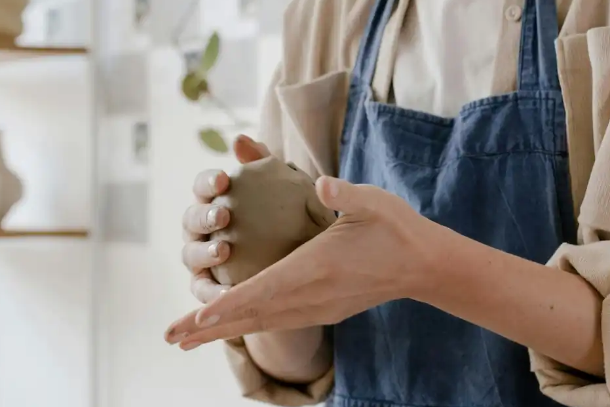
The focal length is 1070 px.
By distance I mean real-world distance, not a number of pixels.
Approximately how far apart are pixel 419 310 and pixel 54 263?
1.99 m

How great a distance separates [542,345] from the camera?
0.75m

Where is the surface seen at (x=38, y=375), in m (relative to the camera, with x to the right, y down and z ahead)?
(-0.67, 0.44, 2.78)

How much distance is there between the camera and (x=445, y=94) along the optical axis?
3.01ft

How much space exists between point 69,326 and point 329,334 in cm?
179

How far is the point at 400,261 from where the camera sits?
706 millimetres

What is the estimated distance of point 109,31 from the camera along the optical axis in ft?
8.61

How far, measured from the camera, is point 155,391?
245cm

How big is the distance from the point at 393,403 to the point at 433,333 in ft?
0.23

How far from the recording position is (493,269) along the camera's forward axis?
2.38 feet

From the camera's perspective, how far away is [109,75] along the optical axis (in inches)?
103

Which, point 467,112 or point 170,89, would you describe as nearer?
point 467,112

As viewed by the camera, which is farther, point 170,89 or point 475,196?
point 170,89

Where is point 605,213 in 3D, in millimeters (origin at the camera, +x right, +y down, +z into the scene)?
(220, 7, 767)

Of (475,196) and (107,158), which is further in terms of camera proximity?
(107,158)

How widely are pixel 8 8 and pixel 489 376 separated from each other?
1870 millimetres

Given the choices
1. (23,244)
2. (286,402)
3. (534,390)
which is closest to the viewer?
(534,390)

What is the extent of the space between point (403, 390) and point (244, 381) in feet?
0.62

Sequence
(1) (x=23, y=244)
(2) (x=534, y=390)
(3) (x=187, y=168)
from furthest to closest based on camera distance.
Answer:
(1) (x=23, y=244)
(3) (x=187, y=168)
(2) (x=534, y=390)

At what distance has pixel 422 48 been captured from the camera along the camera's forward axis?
3.13ft

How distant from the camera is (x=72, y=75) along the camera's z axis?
8.86ft

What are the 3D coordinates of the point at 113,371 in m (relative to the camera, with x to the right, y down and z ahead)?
(-0.46, 0.40, 2.61)

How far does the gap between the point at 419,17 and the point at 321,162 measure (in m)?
0.16
